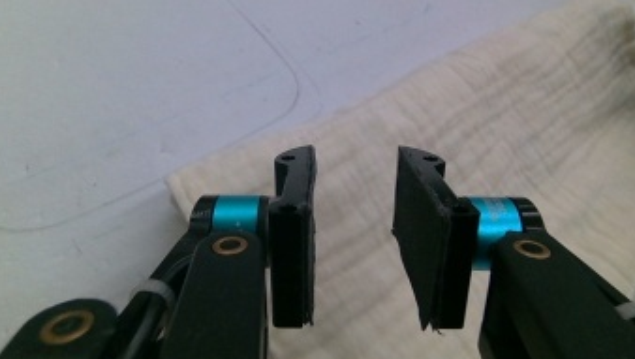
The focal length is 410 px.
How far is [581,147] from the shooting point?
0.740 feet

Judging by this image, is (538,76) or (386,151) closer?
(386,151)

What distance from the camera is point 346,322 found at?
14.4 centimetres

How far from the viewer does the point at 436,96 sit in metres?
0.184

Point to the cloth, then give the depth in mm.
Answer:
(526, 124), 205 mm

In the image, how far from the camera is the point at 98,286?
13.4cm

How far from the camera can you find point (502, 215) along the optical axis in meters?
0.079

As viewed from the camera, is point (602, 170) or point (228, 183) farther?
point (602, 170)

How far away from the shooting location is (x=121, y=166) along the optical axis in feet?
0.517

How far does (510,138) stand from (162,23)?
183 mm

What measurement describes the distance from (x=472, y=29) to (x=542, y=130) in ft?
0.313

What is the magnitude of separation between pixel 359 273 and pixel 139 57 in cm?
14.0

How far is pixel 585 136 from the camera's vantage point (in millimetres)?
228

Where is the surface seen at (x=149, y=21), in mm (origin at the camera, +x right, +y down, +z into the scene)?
(-85, -80, 202)

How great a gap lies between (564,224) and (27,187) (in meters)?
0.227

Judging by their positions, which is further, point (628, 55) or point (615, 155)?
point (628, 55)

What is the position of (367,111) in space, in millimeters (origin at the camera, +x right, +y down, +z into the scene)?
(21, -28, 169)

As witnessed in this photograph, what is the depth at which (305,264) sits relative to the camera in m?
0.076
